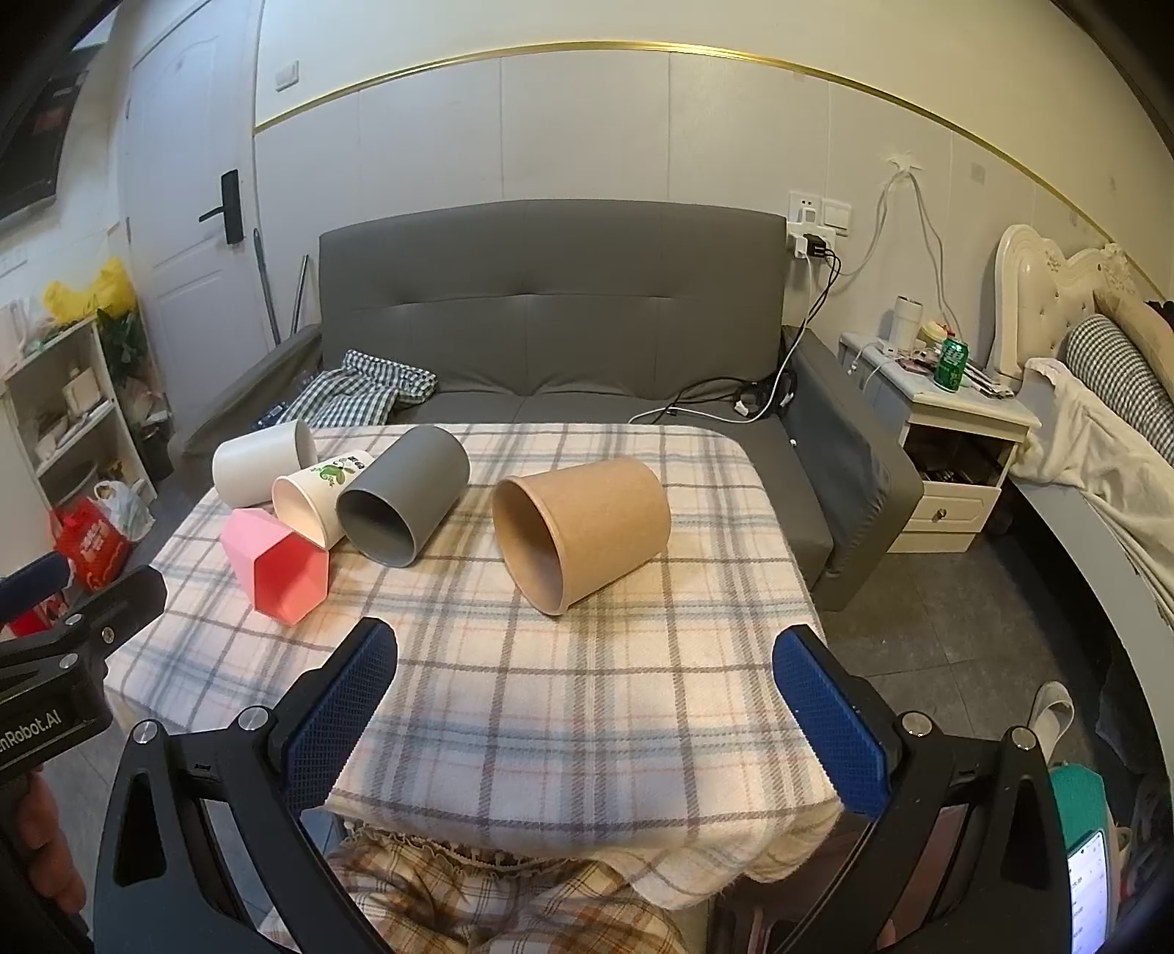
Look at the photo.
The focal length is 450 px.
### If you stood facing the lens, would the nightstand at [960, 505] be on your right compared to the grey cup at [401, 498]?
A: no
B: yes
A: no

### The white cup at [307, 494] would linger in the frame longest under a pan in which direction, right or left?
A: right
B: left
B: left

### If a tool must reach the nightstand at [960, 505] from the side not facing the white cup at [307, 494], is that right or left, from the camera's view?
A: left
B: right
B: right

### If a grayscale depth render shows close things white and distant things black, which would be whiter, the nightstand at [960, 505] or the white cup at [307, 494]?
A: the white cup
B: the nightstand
A: the white cup

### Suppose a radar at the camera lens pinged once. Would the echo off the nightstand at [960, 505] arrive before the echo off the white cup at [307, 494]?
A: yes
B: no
B: no

